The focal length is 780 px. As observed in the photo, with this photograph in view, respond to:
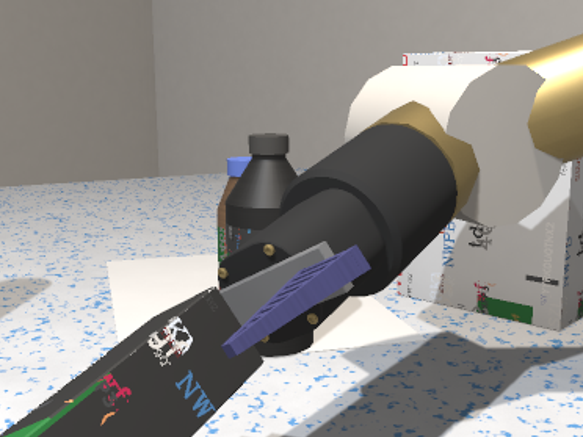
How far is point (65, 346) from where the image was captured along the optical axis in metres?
0.60

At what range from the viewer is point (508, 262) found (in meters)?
0.66

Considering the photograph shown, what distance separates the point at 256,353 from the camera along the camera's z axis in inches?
12.43

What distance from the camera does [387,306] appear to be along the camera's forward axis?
0.70 metres

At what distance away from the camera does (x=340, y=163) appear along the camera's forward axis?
380 mm

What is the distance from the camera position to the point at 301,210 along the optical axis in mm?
356

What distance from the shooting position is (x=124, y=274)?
810 millimetres
